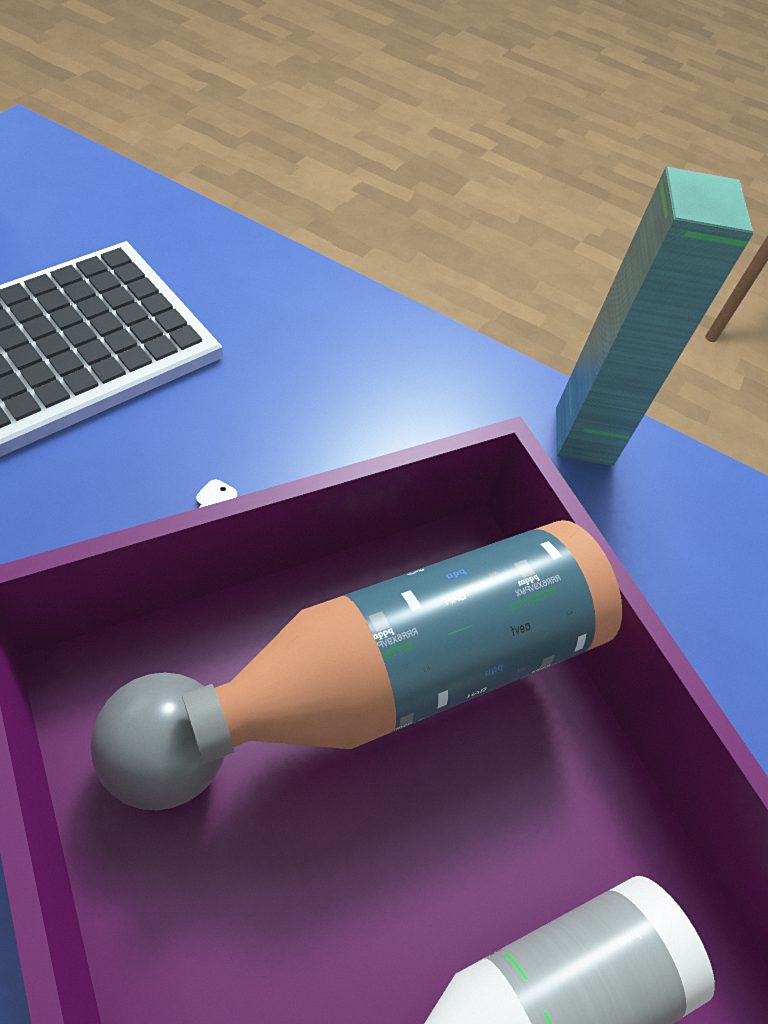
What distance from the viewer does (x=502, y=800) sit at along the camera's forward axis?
39.2cm

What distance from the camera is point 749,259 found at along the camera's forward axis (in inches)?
79.08

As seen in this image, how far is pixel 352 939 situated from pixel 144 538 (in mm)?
206

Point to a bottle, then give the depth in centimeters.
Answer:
[416,645], 32.4 centimeters

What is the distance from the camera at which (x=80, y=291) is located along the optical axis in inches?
21.15

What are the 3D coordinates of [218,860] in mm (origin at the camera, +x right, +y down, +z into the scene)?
(-77, 162, 360)

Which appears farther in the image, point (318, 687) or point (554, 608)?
point (554, 608)

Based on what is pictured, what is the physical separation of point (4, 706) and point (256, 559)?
0.146 metres

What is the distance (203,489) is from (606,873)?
1.001 ft

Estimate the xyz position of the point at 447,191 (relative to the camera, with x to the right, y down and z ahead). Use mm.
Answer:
(165, -832, 2015)

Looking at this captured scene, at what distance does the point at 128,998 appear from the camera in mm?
327

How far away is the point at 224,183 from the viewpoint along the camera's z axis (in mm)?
1919

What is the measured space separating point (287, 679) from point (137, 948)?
0.460 feet

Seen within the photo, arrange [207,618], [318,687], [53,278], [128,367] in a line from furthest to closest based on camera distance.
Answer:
[53,278], [128,367], [207,618], [318,687]

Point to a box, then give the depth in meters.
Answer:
(651, 310), 0.420 meters

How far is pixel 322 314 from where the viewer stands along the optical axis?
1.897ft

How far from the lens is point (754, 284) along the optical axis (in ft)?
6.402

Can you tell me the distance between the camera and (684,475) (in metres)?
0.533

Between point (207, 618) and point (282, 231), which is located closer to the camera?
point (207, 618)
